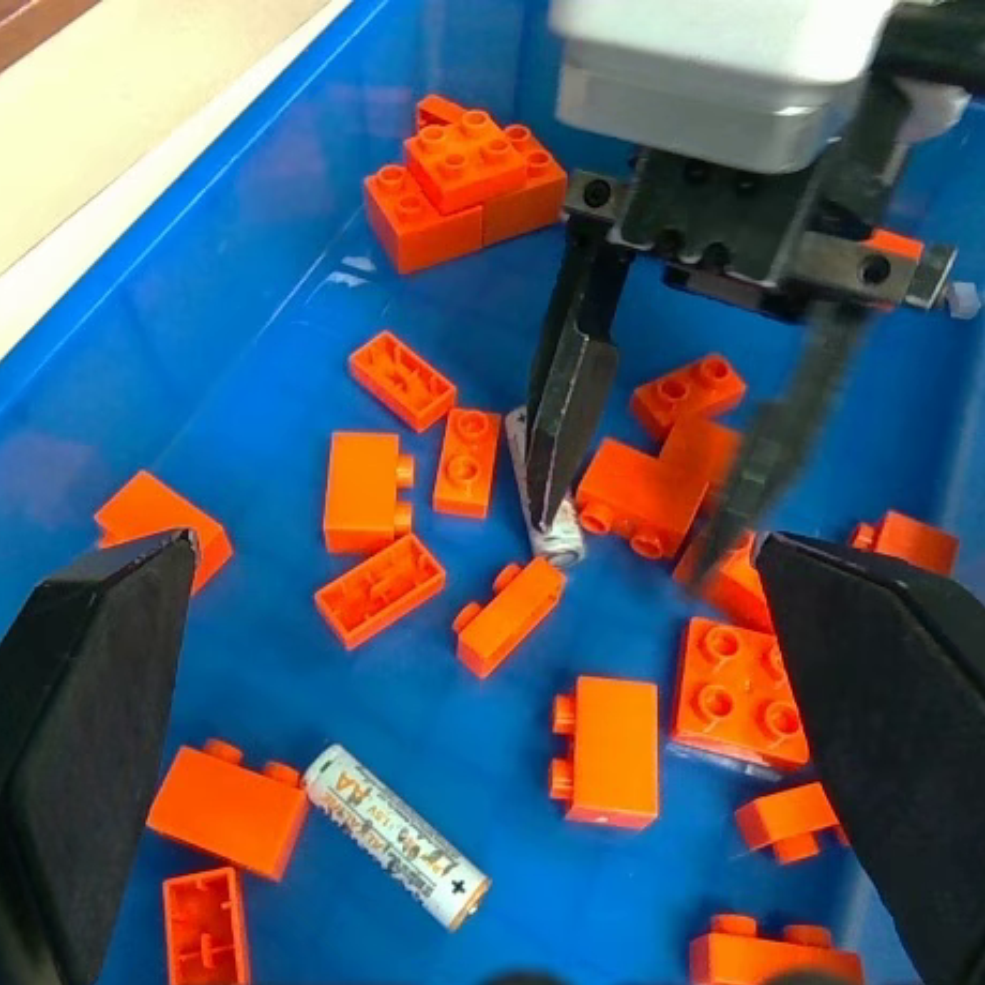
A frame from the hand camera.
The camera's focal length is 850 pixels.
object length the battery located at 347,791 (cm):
5
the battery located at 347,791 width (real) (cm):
1
